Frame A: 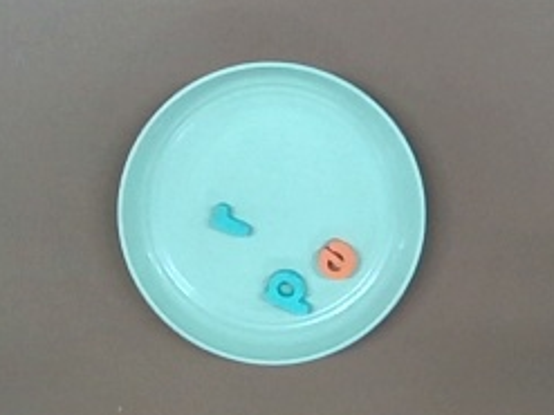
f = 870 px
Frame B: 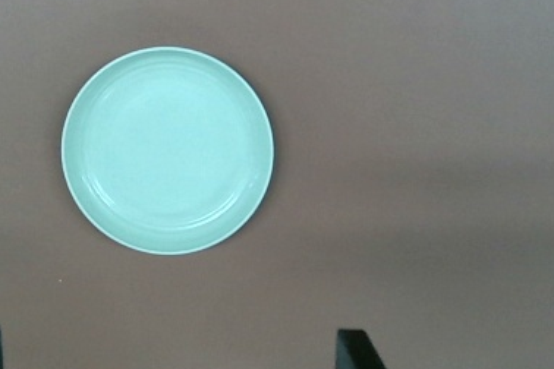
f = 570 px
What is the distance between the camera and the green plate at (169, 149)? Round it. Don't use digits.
fifty-five centimetres

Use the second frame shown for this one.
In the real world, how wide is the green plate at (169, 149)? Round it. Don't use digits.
twenty centimetres

